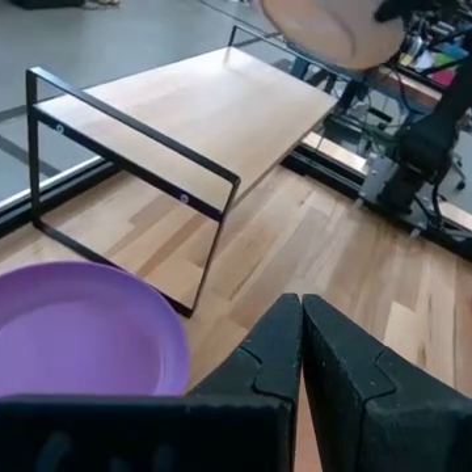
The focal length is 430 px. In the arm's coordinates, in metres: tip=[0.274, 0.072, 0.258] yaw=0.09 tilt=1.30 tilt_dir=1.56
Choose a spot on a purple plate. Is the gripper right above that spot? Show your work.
Purple plate: pixel (63, 328)
Spot straight below the gripper: below the picture
Error right in the picture: about -0.116 m
Error up in the picture: about 0.179 m
Picture right, in the arm's axes = (cos(yaw), sin(yaw)) = (cos(0.09), sin(0.09)) = (0.996, 0.090)
Picture up, in the arm's axes = (-sin(yaw), cos(yaw)) = (-0.090, 0.996)
Move = error right * picture right + error up * picture up = -0.116 * (0.996, 0.090) + 0.179 * (-0.090, 0.996) = (-0.132, 0.168) m
Target = tip + move = (0.274, 0.072) + (-0.132, 0.168) = (0.142, 0.240) m
Length of the move = sqrt((-0.132)^2 + 0.168^2) = 0.214 m
Lined up (within 0.02 m)? 0.214 >= 0.02, so no
